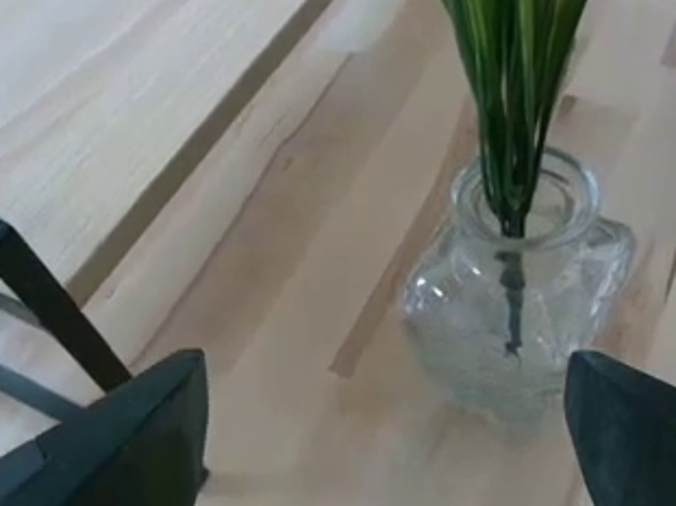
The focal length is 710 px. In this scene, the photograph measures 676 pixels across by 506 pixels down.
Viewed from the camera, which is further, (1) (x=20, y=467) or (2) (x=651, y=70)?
(2) (x=651, y=70)

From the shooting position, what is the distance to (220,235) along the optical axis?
0.397 meters

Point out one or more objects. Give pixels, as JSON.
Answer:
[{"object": "clear glass vase", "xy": [516, 296]}]

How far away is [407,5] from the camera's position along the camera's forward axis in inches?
19.78

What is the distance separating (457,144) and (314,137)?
0.087 m

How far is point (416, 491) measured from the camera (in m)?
0.296

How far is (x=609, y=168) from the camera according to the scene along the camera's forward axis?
38.6 cm

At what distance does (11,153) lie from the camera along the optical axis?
240 mm

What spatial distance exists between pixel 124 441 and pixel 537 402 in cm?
20.9

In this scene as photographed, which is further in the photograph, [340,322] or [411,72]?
[411,72]

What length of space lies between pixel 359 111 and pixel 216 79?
0.203 m

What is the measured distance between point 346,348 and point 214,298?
0.260 feet

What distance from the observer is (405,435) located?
0.311m

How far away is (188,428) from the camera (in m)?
0.092

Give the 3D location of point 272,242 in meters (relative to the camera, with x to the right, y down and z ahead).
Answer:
(-0.036, -0.006, 0.390)

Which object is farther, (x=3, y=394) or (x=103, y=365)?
(x=3, y=394)

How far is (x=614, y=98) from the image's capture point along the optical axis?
41.7 cm

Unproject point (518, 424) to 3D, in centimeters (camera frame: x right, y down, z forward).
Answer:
(7.5, 7.2, 29.4)
